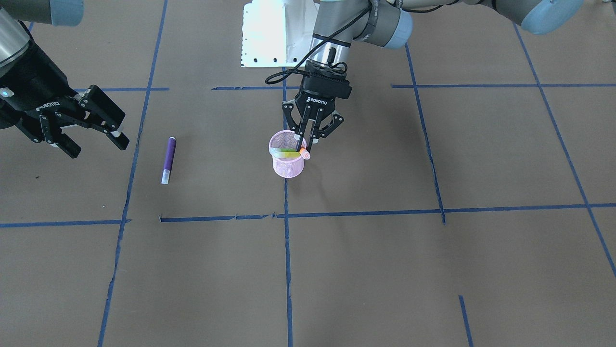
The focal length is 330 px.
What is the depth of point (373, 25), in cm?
60.9
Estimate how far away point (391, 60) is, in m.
1.061
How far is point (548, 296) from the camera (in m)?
0.780
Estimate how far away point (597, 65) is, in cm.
109.3
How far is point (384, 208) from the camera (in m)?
0.852
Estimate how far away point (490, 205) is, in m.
0.875
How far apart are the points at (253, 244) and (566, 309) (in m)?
0.749
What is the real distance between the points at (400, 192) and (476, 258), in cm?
24.0
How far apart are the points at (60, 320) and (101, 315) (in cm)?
8.6
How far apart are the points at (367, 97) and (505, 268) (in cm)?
58.2
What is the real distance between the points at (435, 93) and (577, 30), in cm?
62.2
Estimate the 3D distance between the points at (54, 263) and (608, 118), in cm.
156.4
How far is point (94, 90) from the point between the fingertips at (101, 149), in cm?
11.9
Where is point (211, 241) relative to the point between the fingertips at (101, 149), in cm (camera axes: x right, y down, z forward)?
9.6, 20.0, 27.3
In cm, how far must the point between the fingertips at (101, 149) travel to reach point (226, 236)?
36.1
